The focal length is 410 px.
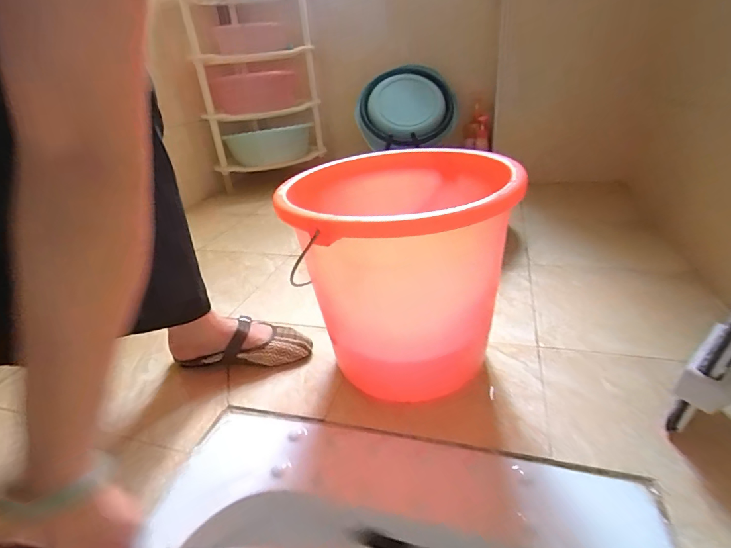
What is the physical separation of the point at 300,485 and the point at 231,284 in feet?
2.001

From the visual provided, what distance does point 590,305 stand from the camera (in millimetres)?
803

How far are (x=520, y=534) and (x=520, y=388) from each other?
208mm

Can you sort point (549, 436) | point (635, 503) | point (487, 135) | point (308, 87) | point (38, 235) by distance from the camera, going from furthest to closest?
point (308, 87), point (487, 135), point (549, 436), point (635, 503), point (38, 235)

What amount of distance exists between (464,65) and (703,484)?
61.37 inches

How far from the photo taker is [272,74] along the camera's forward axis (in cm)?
162.5

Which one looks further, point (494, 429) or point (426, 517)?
point (494, 429)

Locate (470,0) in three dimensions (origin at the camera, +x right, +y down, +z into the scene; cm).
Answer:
(39.4, -102.9, 152.2)

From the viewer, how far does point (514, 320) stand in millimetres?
746

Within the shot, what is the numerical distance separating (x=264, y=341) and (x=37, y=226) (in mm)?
454

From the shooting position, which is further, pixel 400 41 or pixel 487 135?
pixel 400 41

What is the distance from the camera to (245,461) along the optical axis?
54.4 centimetres

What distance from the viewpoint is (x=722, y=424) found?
0.503 metres

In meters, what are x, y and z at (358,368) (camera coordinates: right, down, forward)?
(-0.010, 0.134, 0.573)

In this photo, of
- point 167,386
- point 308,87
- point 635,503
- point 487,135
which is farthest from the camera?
point 308,87

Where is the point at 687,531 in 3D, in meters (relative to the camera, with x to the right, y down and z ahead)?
(0.326, 0.261, 0.410)

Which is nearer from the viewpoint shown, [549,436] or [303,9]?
[549,436]

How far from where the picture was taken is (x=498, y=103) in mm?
1405

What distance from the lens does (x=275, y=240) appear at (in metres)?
1.233

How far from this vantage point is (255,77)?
163.1 centimetres

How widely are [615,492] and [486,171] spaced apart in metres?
0.424

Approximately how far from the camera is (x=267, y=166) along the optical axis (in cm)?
168.3

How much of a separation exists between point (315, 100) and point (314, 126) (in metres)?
0.100
